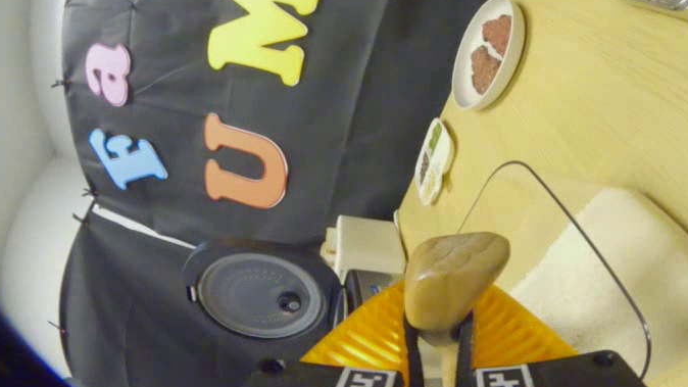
depth from camera for the wooden spoon located at (451,271) Approx. 8.8 centimetres.
How far into the scene is the surface at (275,92), counting from the camera? Approx. 84.2 centimetres.
which one closer to camera, the surface at (547,360) or the surface at (225,234)? The surface at (547,360).
distance from camera to the surface at (250,44)? Approx. 76.8 centimetres.
Estimate the distance that separates the surface at (322,236) and the wooden spoon located at (451,271). Approx. 102.4 centimetres.
